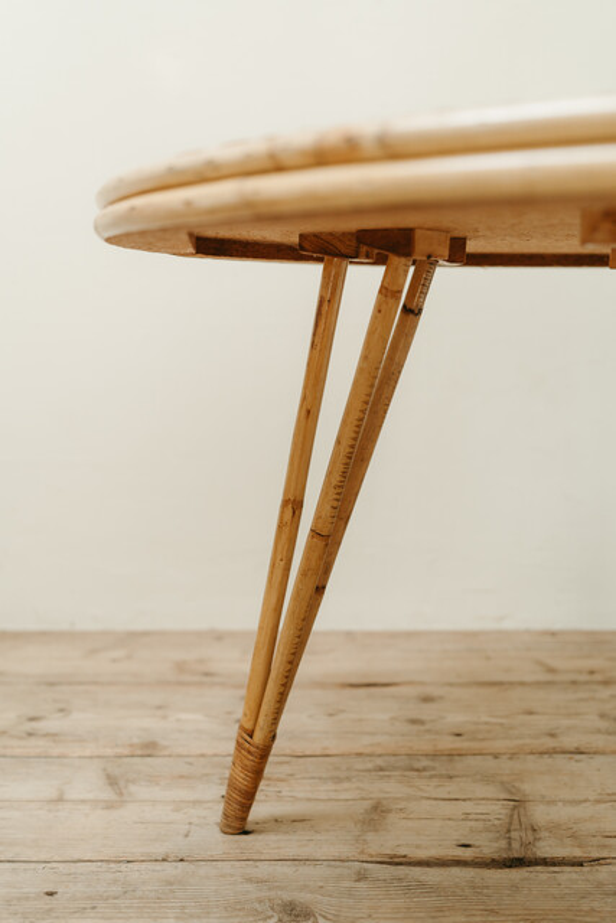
Relative to the camera, the tapered wooden leg at <312, 554> sits at a depth of 896 mm.
Measured in 3D, the distance from the woven wrapping on leg tip at <243, 782> to the tapered wooden leg at <312, 554> is 190 mm.
The camera sees the woven wrapping on leg tip at a depth of 957 mm.
A straight line from the point at <566, 729> to the point at <566, 716> would be 39 mm long.
